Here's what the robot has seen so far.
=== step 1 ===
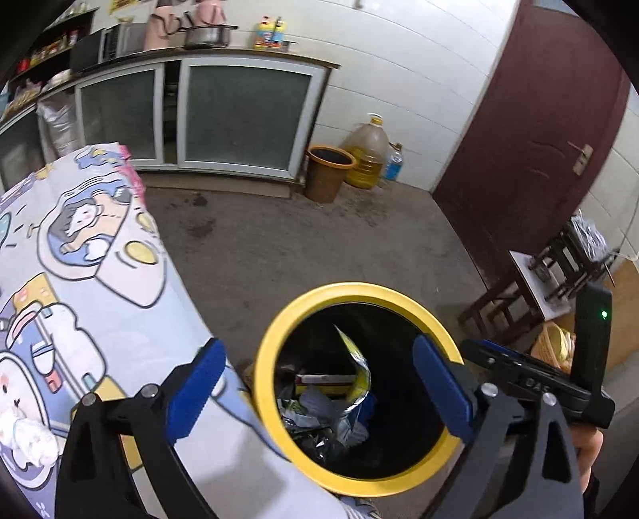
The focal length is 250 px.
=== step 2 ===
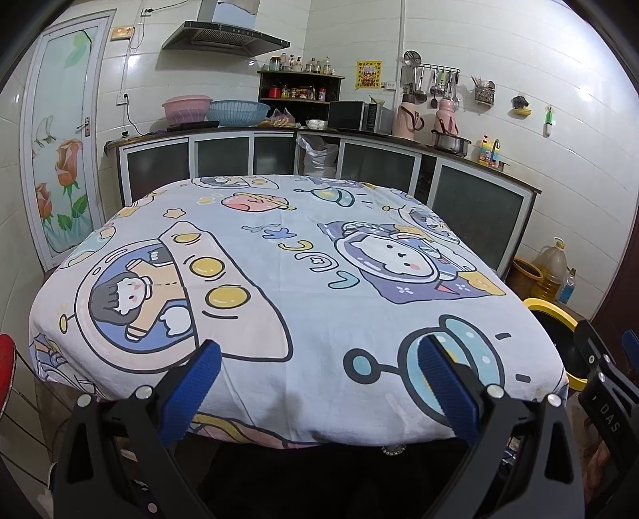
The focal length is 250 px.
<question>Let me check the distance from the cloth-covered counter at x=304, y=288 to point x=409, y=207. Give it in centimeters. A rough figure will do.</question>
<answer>50 cm</answer>
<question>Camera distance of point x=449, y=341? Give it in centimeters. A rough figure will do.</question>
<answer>22 cm</answer>
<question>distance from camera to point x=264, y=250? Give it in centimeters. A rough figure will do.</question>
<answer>35 cm</answer>
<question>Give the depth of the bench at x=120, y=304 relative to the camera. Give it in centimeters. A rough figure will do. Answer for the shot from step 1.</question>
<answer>17 cm</answer>
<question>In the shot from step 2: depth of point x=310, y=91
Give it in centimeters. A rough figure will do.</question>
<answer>201 cm</answer>
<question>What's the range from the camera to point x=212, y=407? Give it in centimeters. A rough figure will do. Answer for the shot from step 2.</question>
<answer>16 cm</answer>
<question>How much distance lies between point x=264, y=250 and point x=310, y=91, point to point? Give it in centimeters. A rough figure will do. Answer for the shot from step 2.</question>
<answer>245 cm</answer>
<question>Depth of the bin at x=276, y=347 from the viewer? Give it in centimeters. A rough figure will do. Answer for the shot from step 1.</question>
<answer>25 cm</answer>
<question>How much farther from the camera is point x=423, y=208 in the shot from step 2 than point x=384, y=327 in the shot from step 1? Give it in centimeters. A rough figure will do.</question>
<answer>34 cm</answer>
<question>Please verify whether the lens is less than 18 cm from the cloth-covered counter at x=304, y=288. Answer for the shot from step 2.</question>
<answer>no</answer>
